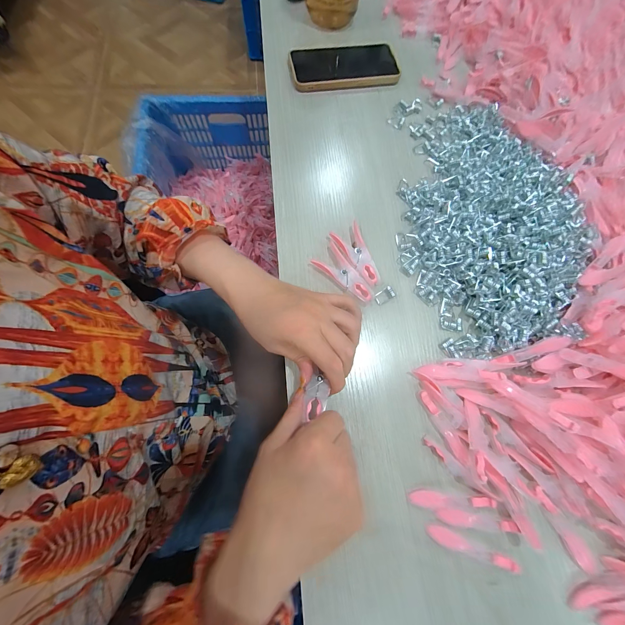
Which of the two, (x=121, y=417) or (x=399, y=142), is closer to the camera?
(x=121, y=417)

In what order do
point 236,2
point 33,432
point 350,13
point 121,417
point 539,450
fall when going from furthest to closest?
1. point 236,2
2. point 350,13
3. point 539,450
4. point 121,417
5. point 33,432

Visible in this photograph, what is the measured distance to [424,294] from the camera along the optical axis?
1.002ft

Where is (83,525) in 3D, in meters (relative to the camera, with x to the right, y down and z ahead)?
(-0.155, 0.145, 0.183)

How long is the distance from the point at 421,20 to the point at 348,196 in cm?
35.9

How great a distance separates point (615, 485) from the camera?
0.794 feet

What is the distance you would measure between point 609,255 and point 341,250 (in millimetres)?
298

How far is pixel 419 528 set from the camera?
0.790 ft

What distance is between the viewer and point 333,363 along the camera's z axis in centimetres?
23.5

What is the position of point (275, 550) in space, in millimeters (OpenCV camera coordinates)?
(-24, 151, 170)

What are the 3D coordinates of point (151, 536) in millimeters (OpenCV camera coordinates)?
(-144, 200, 240)

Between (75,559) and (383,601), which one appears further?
(383,601)

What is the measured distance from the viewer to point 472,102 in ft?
1.281

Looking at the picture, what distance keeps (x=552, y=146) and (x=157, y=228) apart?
1.607 ft

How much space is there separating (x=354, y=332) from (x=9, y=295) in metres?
0.245

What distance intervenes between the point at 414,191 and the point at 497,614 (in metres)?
0.427

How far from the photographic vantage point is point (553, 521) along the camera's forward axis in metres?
0.249

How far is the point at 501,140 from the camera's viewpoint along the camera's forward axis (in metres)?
0.361

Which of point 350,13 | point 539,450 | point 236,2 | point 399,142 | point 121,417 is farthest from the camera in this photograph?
point 236,2

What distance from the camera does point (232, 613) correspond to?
0.531 feet

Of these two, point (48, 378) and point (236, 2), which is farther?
point (236, 2)

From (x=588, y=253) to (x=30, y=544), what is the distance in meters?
0.538

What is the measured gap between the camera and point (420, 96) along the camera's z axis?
0.396 meters
